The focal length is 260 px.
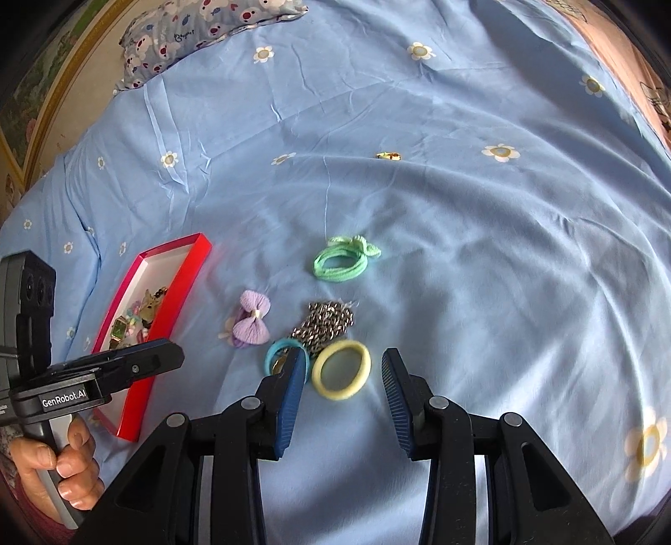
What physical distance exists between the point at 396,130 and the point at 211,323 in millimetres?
346

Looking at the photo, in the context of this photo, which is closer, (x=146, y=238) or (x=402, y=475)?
(x=402, y=475)

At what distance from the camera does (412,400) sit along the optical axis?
0.257 ft

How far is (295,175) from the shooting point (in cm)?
32.2

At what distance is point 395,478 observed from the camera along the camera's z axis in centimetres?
9.5

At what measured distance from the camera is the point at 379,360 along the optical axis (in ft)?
0.48

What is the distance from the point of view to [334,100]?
37.6 centimetres

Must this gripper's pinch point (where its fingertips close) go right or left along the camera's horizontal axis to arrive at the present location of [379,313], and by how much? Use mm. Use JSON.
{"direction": "right", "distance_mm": 24}

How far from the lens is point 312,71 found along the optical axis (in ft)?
1.20

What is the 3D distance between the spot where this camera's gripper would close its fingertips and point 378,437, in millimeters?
46

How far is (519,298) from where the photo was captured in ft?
0.42

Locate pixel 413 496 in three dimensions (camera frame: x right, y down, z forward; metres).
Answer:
(0.033, 0.097, 0.086)

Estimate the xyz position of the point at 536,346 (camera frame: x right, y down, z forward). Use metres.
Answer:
(0.105, 0.032, 0.107)

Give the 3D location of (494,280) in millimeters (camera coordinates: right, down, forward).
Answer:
(98, -4, 144)

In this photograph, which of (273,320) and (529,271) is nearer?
(529,271)

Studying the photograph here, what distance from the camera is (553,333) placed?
10.5 cm

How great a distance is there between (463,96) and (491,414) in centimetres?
44.2

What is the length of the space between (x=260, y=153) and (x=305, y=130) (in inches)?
4.00

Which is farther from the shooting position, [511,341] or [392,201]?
[392,201]

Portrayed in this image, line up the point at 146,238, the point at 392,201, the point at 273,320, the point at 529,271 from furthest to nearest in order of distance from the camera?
1. the point at 146,238
2. the point at 392,201
3. the point at 273,320
4. the point at 529,271

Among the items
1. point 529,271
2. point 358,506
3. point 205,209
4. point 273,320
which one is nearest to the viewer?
point 358,506

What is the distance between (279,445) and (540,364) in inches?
5.01

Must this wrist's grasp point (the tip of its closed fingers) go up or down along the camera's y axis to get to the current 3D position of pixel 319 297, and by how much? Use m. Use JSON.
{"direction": "up", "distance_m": 0.028}

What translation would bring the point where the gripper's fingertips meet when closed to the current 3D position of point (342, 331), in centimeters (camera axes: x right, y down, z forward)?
(-0.1, -0.7, 4.0)

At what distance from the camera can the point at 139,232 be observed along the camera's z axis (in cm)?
53.6

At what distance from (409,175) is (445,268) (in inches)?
4.29

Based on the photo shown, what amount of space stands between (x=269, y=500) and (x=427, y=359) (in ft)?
0.41
